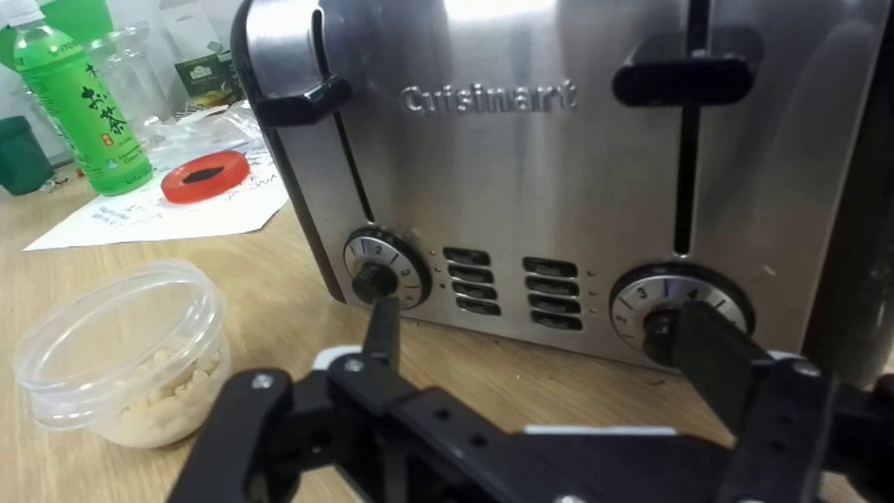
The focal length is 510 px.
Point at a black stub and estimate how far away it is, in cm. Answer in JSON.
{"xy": [200, 175], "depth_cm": 51.4}
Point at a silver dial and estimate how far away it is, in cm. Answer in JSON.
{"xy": [367, 249], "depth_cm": 24.5}
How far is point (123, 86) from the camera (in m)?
0.64
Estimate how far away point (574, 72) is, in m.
0.16
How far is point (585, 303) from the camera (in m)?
0.21
